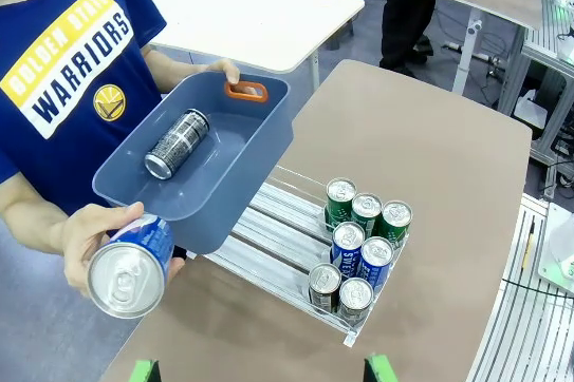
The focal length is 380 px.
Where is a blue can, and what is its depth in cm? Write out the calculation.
Pixel: (348, 235)
Opposite edges: (332, 246), (359, 252)
Span in pixels = sqrt((359 - 332)^2 + (252 - 246)^2) = 28 px
True span ≈ 4.4 cm
Distance from the camera = focal length * true span / span in pixels = 380 * 4.4 / 28 = 59.7 cm
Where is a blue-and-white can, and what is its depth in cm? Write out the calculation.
Pixel: (375, 249)
Opposite edges: (360, 260), (391, 265)
Span in pixels = sqrt((391 - 360)^2 + (265 - 260)^2) = 31 px
True span ≈ 4.8 cm
Distance from the camera = focal length * true span / span in pixels = 380 * 4.8 / 31 = 58.8 cm
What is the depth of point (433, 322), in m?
0.649
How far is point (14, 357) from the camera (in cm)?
167.0
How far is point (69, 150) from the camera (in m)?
0.574
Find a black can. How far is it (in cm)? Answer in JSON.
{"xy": [190, 128], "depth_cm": 58.3}
